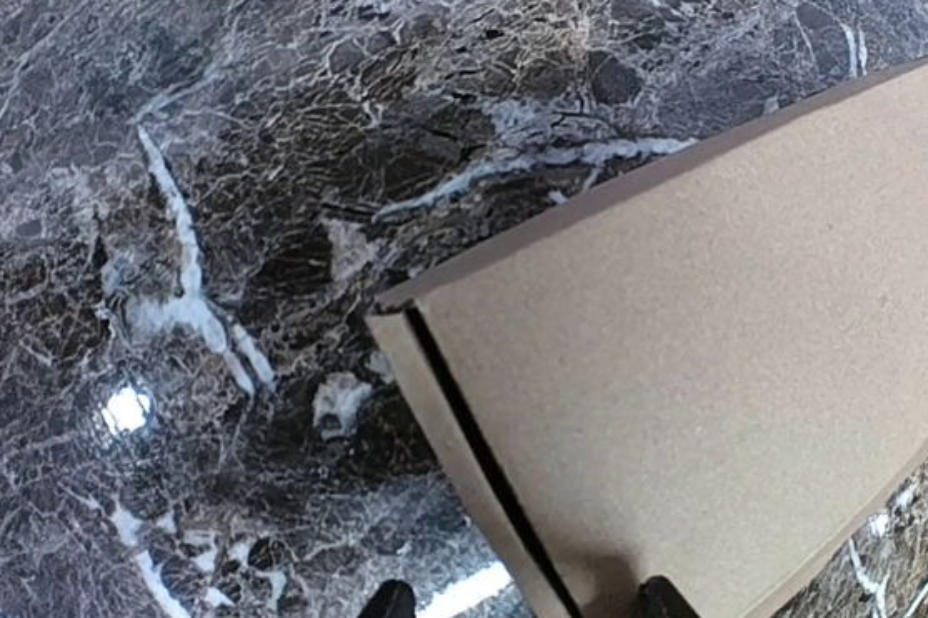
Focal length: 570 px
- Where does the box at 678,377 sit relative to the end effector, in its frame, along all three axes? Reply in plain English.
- 2.5 cm to the right, 3.6 cm up and 2.0 cm forward in the hand's frame.
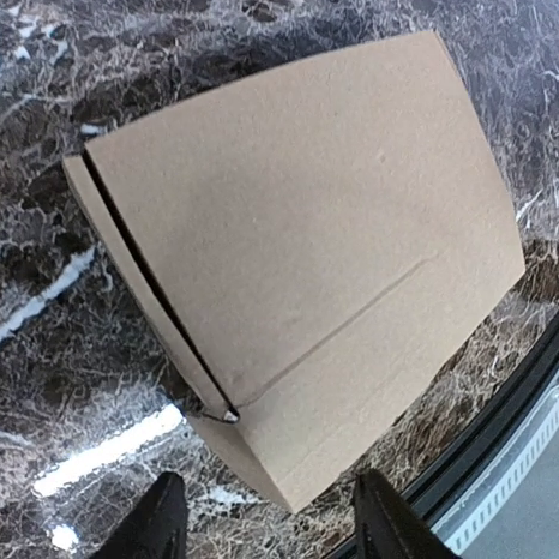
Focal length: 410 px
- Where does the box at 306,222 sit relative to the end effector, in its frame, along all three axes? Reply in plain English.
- 1.0 cm to the right, 4.8 cm up and 6.5 cm forward in the hand's frame.
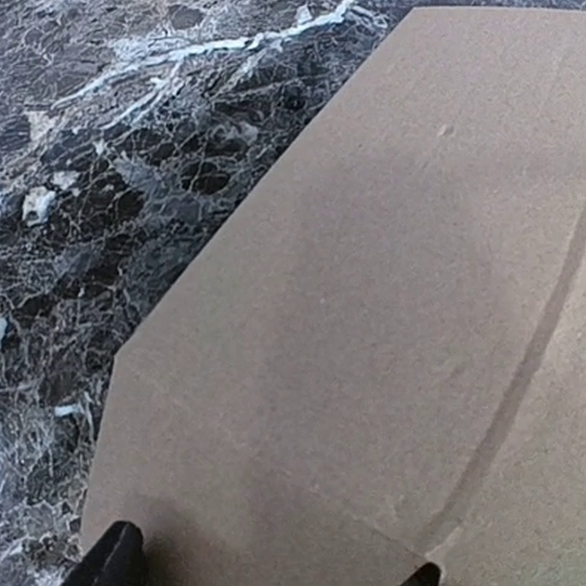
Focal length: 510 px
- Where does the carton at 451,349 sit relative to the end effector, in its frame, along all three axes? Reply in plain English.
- 3.5 cm to the right, 3.7 cm up and 1.5 cm forward in the hand's frame.
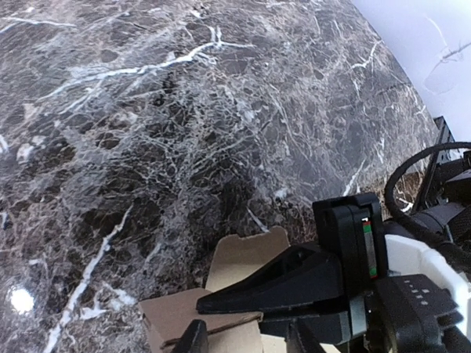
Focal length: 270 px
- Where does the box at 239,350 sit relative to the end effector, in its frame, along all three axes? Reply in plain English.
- 0.5 cm to the left, 2.4 cm down and 0.6 cm forward in the hand's frame.
